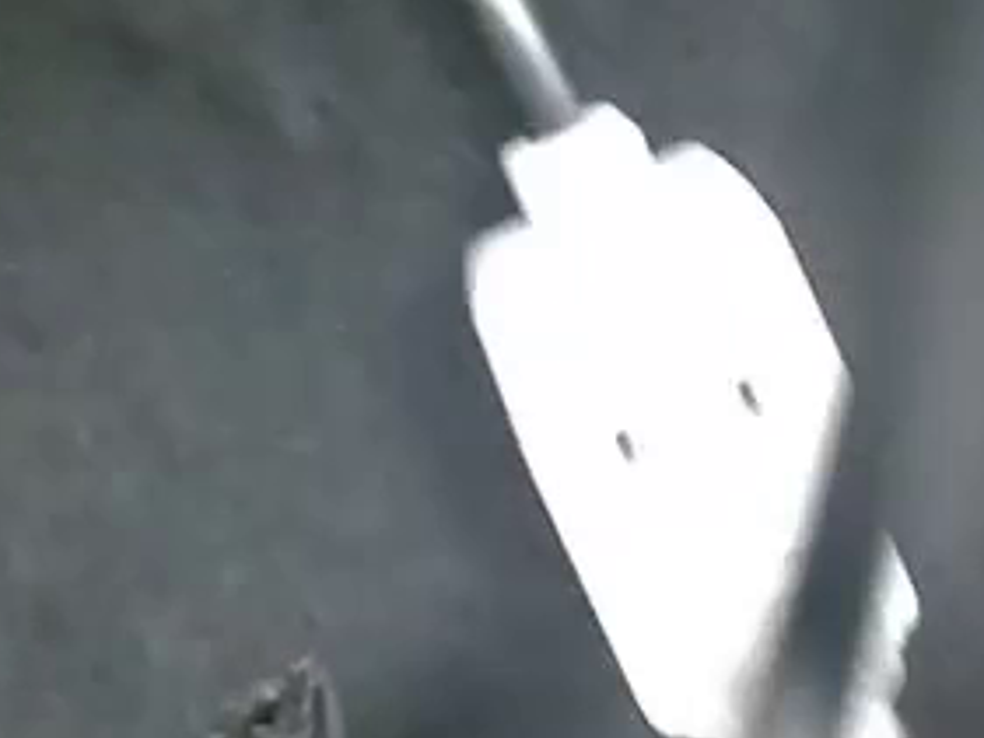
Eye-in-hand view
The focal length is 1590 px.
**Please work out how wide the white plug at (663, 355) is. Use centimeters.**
3.3 cm

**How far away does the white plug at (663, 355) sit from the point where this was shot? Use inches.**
6.2 in

